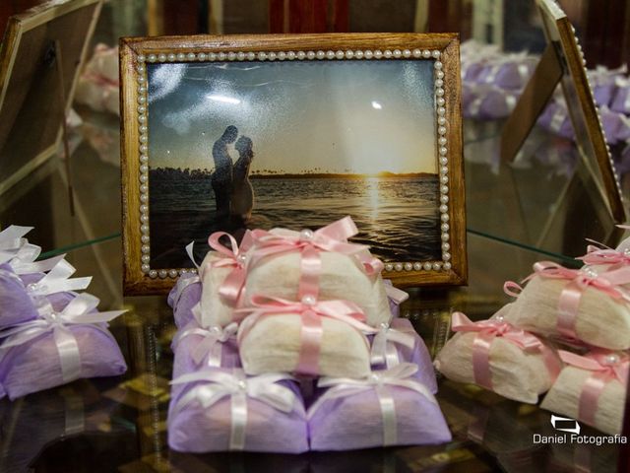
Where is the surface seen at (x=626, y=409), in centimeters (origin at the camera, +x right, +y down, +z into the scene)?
(14, 8, 40)

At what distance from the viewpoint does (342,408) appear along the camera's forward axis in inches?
20.9

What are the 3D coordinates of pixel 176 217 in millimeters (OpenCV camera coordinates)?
(-124, -17, 773)

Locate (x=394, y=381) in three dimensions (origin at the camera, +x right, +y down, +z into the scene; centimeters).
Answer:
(5, 9, 55)

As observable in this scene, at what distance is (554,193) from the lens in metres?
1.04

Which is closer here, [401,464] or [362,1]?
[401,464]

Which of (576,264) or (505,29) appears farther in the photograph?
(505,29)

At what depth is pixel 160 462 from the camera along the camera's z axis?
1.72 ft

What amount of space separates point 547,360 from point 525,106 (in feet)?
1.89

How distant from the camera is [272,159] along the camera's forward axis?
0.78m

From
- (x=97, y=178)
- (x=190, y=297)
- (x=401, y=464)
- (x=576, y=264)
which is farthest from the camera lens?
(x=97, y=178)

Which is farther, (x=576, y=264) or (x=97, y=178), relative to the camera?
(x=97, y=178)

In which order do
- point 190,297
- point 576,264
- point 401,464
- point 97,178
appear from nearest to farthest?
1. point 401,464
2. point 190,297
3. point 576,264
4. point 97,178

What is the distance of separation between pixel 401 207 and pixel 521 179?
0.37 metres

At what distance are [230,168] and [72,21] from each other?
0.32m

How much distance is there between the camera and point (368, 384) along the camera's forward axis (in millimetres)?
546

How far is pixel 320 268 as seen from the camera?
1.86 feet

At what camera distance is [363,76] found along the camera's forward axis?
2.58ft

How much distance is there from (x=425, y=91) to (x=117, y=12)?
489mm

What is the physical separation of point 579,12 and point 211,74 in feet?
1.79

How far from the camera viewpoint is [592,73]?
3.91 ft

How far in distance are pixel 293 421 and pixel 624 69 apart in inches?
33.8

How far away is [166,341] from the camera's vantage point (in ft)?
2.32
